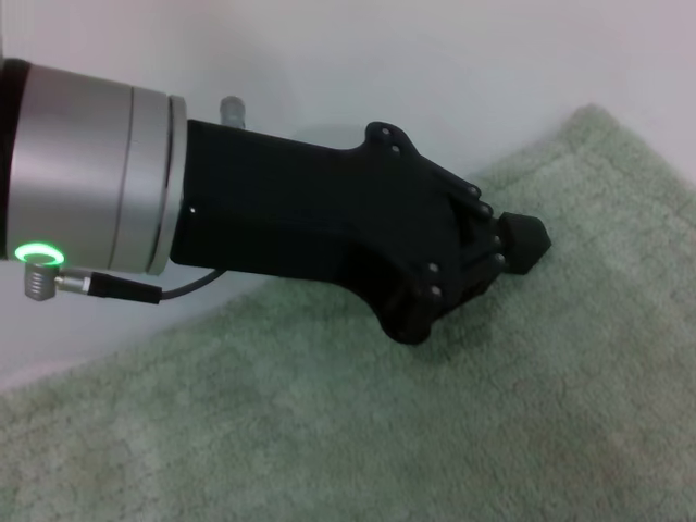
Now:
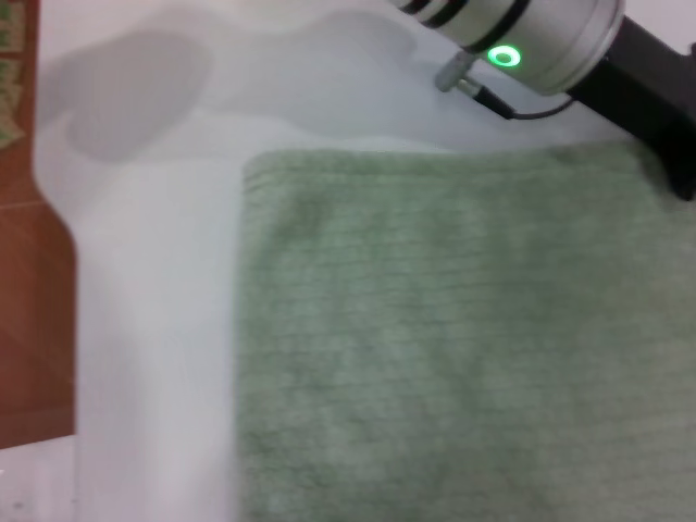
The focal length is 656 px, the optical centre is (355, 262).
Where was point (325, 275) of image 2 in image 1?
out of view
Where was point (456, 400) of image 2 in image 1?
out of view
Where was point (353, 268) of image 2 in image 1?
out of view
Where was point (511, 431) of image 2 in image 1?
out of view
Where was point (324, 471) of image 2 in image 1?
out of view
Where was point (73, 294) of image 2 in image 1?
out of view
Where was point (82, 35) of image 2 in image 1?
out of view
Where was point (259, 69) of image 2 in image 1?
out of view
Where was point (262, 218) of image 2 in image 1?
out of view
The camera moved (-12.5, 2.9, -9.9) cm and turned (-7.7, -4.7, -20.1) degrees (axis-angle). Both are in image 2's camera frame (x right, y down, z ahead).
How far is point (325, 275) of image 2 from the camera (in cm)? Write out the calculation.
In image 1: out of view, so can't triangulate
Estimated depth ≈ 32.5 cm
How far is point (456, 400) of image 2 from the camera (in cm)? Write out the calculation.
In image 1: out of view, so can't triangulate
Estimated depth ≈ 30.5 cm
